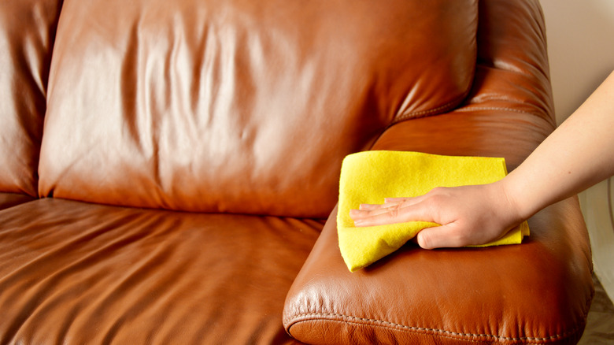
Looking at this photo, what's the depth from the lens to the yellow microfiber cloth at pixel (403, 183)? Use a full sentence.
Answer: From where the picture was taken, the yellow microfiber cloth at pixel (403, 183) is about 74.6 centimeters away.
